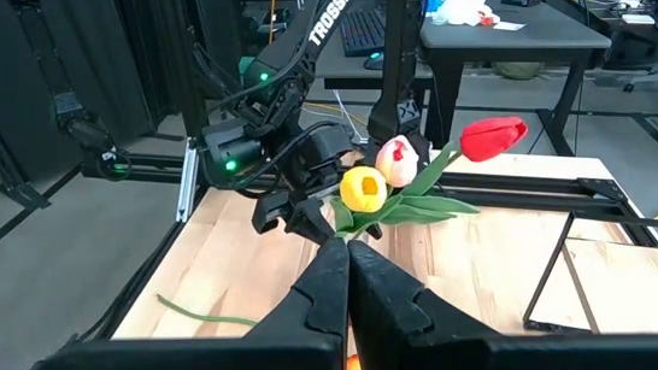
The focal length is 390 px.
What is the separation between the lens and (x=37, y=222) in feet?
6.39

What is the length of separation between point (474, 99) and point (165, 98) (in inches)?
90.72

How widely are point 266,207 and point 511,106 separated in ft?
9.54

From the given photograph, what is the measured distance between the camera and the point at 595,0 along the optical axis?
7.286ft

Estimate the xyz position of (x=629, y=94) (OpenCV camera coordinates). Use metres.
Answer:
(2.352, -0.708, 3.110)

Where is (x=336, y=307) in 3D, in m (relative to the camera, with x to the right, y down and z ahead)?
(0.001, 0.021, 0.066)

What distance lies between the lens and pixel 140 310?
525 mm

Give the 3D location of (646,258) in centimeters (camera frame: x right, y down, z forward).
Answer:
(31.3, 7.3, 39.2)

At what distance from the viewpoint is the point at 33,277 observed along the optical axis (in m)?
1.64

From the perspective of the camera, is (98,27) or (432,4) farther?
(98,27)

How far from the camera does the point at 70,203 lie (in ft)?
6.82

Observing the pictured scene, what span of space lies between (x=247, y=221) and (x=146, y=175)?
27.7cm

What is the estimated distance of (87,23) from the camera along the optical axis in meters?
2.12

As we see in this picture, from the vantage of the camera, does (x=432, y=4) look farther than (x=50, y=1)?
No

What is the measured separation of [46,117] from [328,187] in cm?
230.4

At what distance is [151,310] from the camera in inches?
20.67

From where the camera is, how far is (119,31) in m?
2.30

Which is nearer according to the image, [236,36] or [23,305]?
[23,305]

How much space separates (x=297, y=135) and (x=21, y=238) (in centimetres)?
205.7

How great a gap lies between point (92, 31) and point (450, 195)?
2.31m

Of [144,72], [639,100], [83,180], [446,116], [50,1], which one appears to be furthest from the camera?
[639,100]

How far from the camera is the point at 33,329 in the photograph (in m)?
1.43

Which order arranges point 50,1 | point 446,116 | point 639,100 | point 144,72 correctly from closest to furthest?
point 446,116 → point 50,1 → point 144,72 → point 639,100
